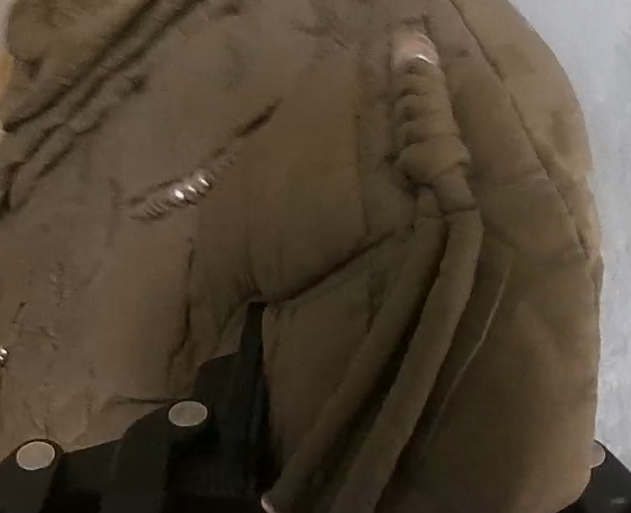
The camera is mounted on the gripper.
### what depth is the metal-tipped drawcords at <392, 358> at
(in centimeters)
About 8.1 centimeters from the camera.

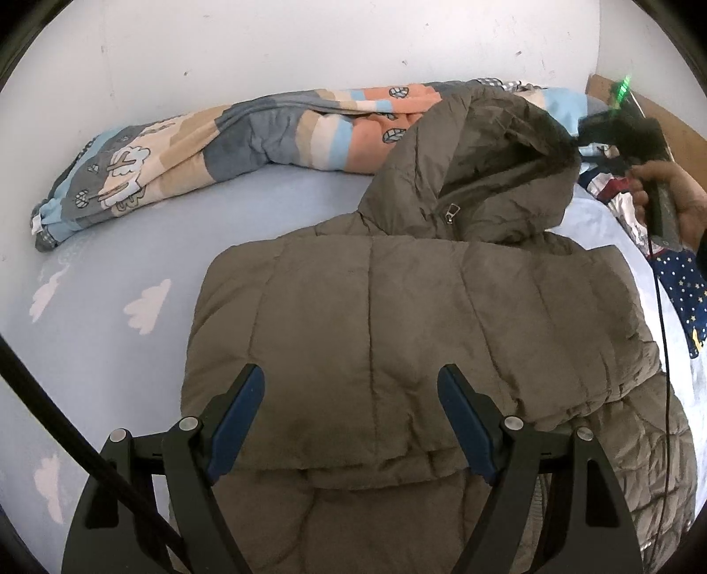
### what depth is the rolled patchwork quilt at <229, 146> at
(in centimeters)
About 40.9 centimeters from the camera.

